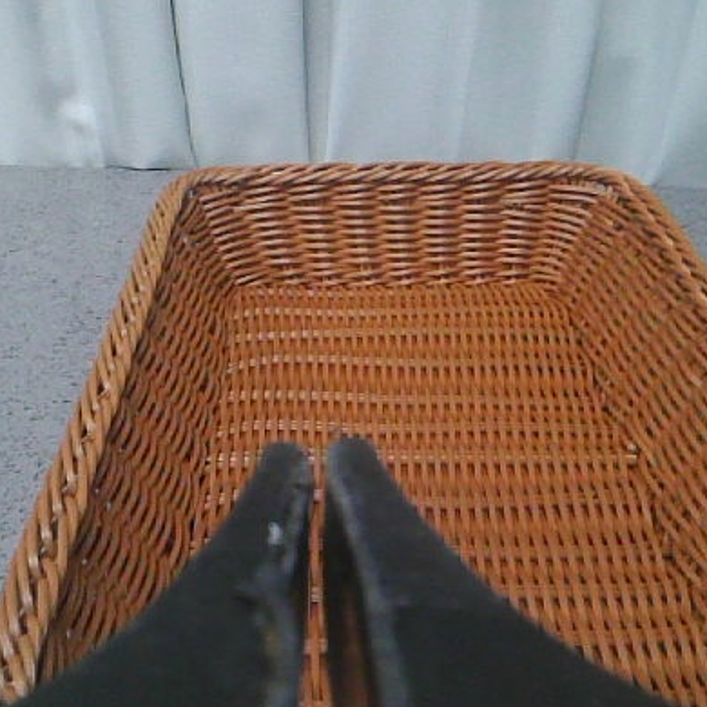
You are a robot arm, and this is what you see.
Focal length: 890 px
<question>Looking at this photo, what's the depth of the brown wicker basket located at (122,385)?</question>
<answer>31.0 centimeters</answer>
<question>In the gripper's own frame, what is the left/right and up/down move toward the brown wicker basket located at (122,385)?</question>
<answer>Left 6.4 centimeters / down 6.6 centimeters</answer>
